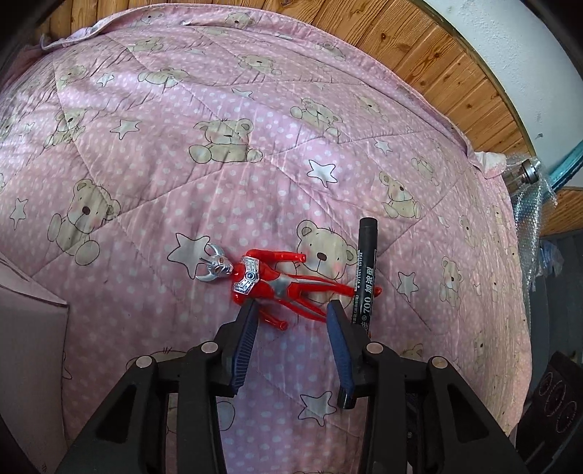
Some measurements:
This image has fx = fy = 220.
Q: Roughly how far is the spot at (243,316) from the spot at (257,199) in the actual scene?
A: 8.5cm.
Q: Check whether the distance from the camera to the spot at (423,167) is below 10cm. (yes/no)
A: No.
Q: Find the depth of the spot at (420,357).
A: 16.1cm.
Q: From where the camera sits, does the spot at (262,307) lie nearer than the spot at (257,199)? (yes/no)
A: Yes.
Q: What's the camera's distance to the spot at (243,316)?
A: 10.0cm.
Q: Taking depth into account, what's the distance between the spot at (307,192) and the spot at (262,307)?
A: 9.5cm.
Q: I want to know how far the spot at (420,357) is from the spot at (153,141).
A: 29.2cm.
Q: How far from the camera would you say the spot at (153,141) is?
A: 13.7cm.
